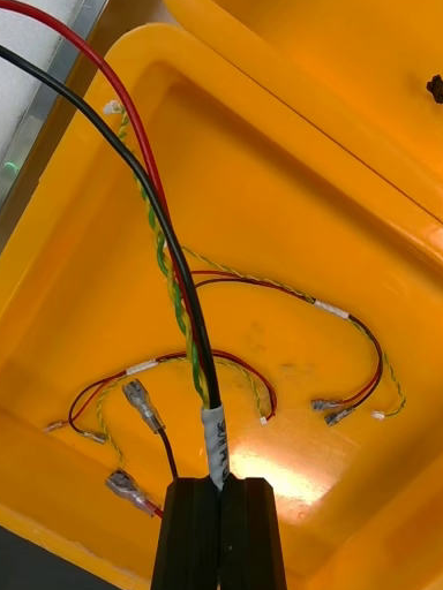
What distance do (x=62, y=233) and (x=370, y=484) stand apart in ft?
0.94

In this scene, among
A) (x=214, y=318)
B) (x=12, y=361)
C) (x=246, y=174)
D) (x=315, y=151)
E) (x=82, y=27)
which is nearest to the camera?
(x=315, y=151)

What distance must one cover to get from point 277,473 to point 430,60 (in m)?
0.29

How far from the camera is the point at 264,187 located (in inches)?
10.60

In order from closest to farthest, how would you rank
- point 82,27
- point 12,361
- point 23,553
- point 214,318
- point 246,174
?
point 82,27, point 246,174, point 214,318, point 12,361, point 23,553

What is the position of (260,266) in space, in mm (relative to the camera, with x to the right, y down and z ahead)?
(24, -18, 288)

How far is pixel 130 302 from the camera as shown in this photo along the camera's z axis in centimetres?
30.3

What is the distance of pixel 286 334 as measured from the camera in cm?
30.6

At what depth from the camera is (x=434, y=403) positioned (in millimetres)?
322

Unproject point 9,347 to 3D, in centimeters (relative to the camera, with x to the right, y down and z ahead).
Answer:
(-14.7, 3.6, 31.8)

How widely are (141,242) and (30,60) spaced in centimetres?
12.0

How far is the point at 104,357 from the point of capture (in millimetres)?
320

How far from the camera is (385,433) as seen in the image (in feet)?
1.09

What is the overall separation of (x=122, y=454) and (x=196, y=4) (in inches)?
11.91

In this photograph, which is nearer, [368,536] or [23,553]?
[368,536]

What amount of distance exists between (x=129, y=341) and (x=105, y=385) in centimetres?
4.1

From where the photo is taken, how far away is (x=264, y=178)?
26.7 centimetres

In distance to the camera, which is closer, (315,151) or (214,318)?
(315,151)

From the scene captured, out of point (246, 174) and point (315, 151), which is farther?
point (246, 174)

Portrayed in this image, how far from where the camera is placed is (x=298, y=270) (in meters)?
0.29

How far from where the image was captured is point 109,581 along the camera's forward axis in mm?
310

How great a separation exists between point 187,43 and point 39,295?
0.621ft

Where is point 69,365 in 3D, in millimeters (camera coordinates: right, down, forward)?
(-107, 50, 324)
